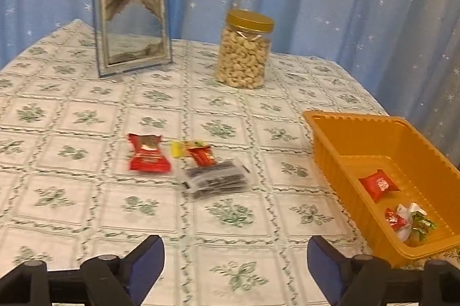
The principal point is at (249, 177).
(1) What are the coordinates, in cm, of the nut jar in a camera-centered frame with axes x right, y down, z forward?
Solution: [1.4, -22.1, 60.9]
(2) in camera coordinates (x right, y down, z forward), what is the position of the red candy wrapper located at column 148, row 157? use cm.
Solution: [-10.6, -0.2, 39.8]
